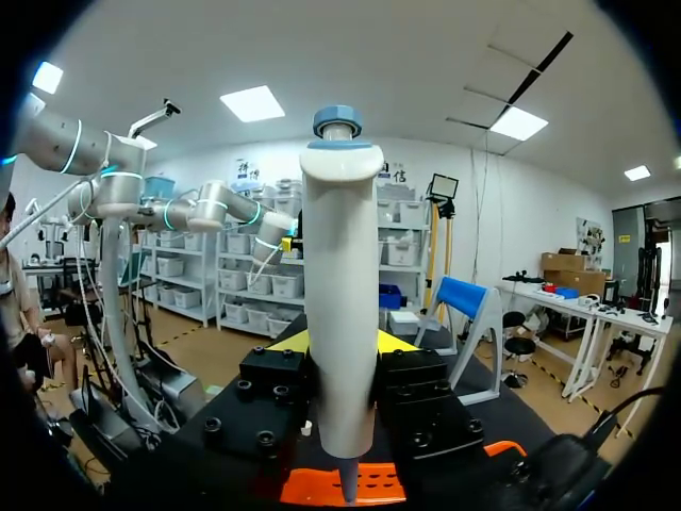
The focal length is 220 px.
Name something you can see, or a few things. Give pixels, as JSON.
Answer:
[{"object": "pipette", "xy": [341, 319]}]

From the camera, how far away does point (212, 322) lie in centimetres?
253.8

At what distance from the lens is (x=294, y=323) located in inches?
36.98

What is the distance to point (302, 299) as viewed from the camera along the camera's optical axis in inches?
90.10

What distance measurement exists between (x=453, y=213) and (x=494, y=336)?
199.4 cm

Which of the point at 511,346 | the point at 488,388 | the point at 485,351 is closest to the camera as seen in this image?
the point at 488,388

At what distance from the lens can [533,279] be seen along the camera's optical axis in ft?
6.038

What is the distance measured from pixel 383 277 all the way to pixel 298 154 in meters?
1.969

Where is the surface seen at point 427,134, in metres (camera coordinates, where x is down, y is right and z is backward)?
(-1.478, 1.071, -2.524)

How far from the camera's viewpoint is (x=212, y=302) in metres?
2.587

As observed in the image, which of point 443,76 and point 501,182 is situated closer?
point 443,76

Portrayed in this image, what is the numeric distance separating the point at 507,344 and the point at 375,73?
8.635 ft

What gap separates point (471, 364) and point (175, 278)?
11.092ft

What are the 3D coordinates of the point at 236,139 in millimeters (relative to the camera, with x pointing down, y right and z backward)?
(-1630, -1631, -2823)

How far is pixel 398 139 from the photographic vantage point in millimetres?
2717

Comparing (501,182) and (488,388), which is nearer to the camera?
(488,388)

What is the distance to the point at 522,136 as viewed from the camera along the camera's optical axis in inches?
74.61

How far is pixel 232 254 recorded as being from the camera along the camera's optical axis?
91.66 inches
